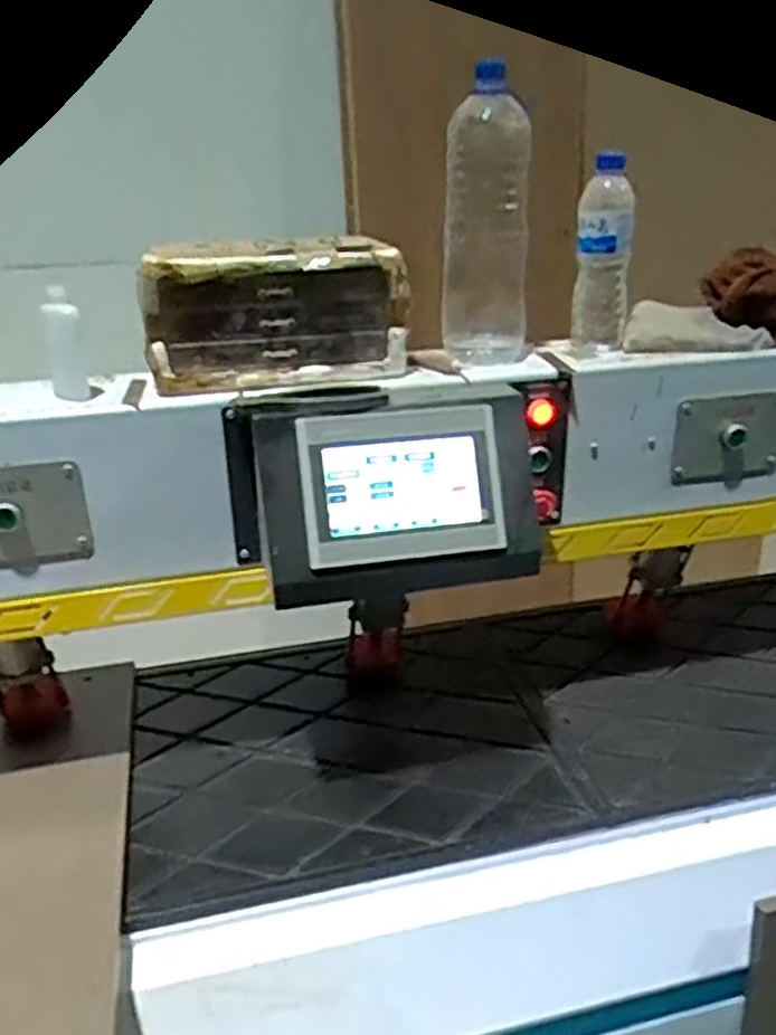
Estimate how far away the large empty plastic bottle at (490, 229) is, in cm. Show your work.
Opposite edges: (492, 58), (482, 365)
Physical span ≈ 32.8 cm
Span in pixels = √((492 - 482)² + (365 - 58)²) = 307 px
Focal length ≈ 830 px
Distance = focal length × physical span / span in pixels = 830 × 32.8 / 307 = 88.7 cm
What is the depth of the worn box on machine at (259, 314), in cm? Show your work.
Opposite edges: (141, 320), (409, 306)
Physical span ≈ 28.4 cm
Span in pixels = √((409 - 141)² + (320 - 306)²) = 268 px
Distance = focal length × physical span / span in pixels = 830 × 28.4 / 268 = 88.0 cm
